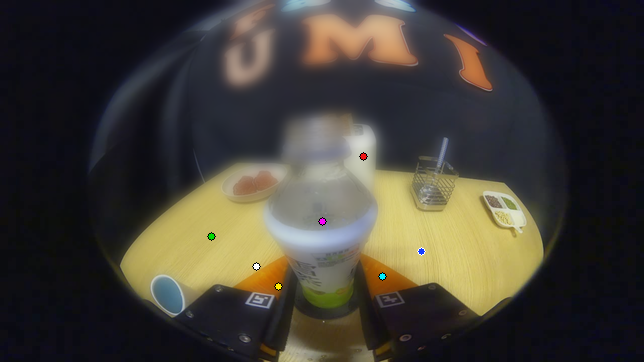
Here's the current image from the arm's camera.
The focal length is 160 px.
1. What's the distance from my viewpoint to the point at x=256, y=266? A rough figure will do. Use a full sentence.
The depth of the point at x=256, y=266 is 21 centimetres.
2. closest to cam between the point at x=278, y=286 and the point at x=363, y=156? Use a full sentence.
The point at x=278, y=286 and the point at x=363, y=156 differ in depth, and the closer of them is the point at x=278, y=286.
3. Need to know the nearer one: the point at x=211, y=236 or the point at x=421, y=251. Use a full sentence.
Between the point at x=211, y=236 and the point at x=421, y=251, the one closer to the camera is the point at x=421, y=251.
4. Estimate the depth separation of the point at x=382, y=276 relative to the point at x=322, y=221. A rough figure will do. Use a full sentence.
From the camera, the point at x=382, y=276 is more distant than the point at x=322, y=221 by 3 centimetres.
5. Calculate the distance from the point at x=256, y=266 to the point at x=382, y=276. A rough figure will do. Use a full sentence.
The actual distance between the point at x=256, y=266 and the point at x=382, y=276 is close to 19 centimetres.
